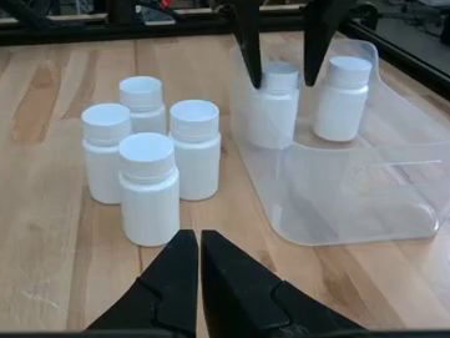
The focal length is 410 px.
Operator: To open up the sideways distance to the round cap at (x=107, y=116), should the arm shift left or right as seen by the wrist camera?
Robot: right
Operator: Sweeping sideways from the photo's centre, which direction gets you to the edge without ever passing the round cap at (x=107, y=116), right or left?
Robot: right
